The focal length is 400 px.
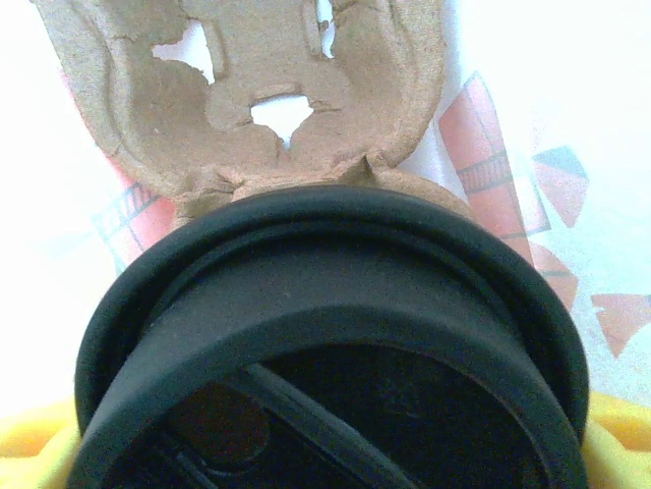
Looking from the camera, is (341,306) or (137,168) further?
(137,168)

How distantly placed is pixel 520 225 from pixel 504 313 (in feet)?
0.337

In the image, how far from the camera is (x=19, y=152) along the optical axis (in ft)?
0.527

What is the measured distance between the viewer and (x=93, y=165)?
0.159 metres

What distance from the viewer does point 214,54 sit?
5.35 inches

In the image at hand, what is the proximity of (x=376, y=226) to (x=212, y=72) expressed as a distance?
101 millimetres

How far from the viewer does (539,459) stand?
0.062m

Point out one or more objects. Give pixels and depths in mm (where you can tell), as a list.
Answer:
- brown pulp carrier [244,102]: 138 mm
- takeout coffee [219,423]

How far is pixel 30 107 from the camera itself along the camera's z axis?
0.156 meters

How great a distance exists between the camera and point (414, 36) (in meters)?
0.122

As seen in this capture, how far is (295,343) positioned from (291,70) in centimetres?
11.1

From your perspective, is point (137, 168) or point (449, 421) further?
point (137, 168)

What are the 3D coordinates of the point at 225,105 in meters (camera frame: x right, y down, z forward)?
(-0.033, -0.049, 0.138)

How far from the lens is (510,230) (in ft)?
0.530

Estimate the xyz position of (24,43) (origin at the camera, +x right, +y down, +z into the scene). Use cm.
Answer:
(-11.2, -7.7, 15.0)

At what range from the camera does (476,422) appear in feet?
0.226

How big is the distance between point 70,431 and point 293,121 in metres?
0.109

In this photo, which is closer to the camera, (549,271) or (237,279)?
(237,279)
